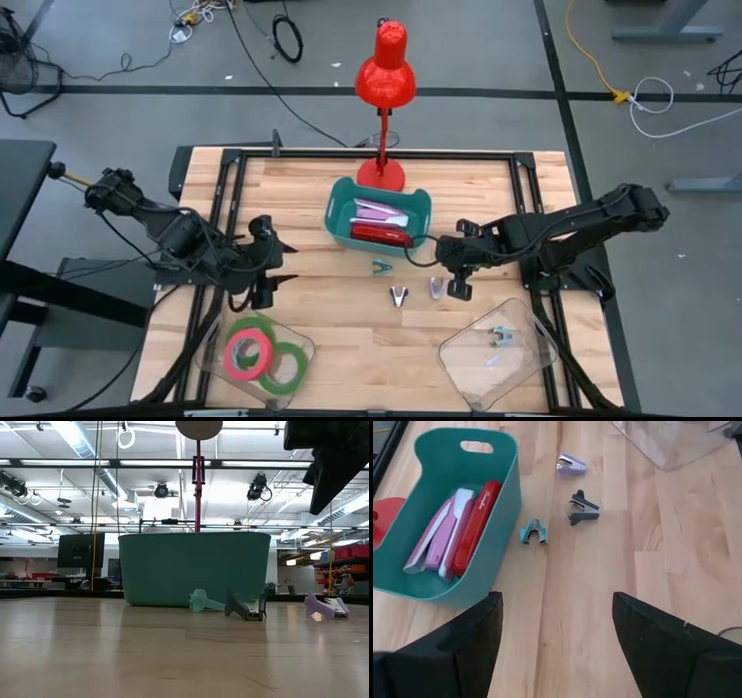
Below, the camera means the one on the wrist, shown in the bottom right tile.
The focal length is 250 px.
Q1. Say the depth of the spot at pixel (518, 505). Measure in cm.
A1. about 42.8 cm

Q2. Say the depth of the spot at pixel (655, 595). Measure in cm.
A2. about 37.3 cm

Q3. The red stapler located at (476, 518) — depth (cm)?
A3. about 38.3 cm

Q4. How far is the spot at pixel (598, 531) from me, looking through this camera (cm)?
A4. about 42.6 cm

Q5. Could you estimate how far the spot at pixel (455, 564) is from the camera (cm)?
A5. about 36.6 cm

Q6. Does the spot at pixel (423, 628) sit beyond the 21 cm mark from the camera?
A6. yes

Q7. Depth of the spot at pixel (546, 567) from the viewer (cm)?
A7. about 40.2 cm

